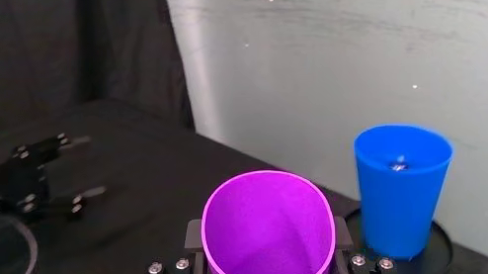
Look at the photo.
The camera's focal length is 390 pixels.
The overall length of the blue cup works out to 9.3 cm.
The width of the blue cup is 5.1 cm.
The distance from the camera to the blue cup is 23.6 cm.
